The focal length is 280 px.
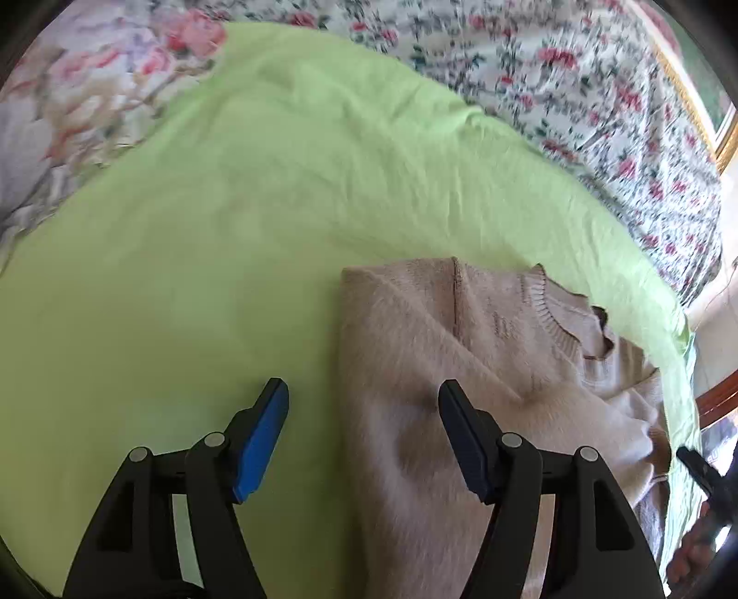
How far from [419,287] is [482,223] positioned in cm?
12.6

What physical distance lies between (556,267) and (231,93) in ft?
1.180

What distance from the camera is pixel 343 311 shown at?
14.4 cm

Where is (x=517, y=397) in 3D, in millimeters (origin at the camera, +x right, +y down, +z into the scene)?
(92, 54, 146)

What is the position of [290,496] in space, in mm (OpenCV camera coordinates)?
(-33, 85, 104)

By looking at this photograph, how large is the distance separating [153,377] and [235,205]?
0.374ft

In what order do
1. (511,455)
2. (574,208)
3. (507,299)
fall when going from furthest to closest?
(574,208) > (507,299) > (511,455)

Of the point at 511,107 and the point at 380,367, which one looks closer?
the point at 380,367

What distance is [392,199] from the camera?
0.674 feet

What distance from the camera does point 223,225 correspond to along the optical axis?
6.02 inches

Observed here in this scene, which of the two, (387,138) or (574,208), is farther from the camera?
(574,208)

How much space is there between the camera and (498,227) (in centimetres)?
23.9

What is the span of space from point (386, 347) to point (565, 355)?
16.5 centimetres

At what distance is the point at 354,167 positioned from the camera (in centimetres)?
19.9

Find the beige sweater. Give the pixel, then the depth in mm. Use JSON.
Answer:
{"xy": [461, 368], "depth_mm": 135}

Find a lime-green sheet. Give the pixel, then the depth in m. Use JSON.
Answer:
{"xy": [208, 259], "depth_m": 0.141}

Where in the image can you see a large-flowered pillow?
(84, 93)

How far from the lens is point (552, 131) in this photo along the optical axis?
8.64 inches

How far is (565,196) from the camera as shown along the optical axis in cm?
26.6

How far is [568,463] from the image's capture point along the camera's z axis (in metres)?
0.062

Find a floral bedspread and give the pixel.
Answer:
[575,96]
